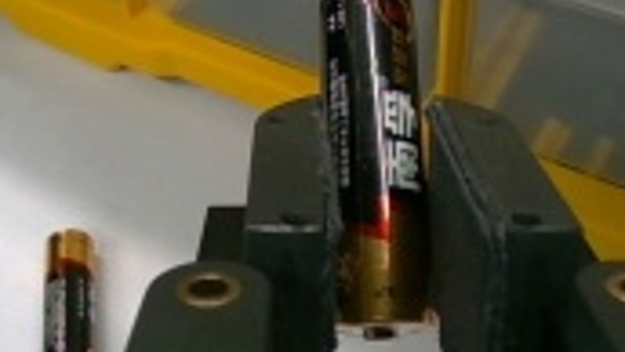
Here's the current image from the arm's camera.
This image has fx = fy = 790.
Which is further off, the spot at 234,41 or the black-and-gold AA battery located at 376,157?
The spot at 234,41 is the more distant one.
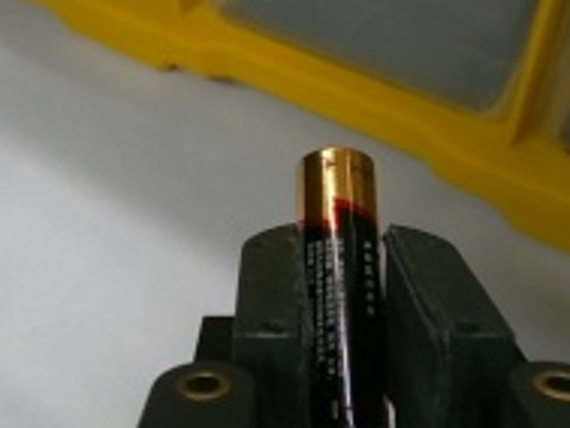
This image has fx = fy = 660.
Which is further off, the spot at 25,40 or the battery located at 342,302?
The spot at 25,40 is the more distant one.
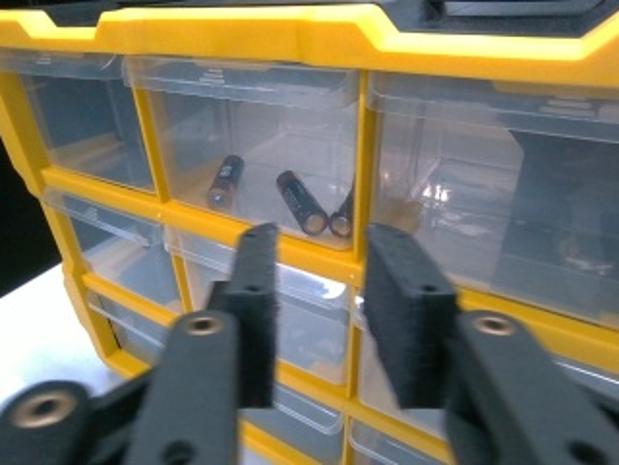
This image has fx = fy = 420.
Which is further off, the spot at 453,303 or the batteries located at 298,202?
The batteries located at 298,202 is the more distant one.
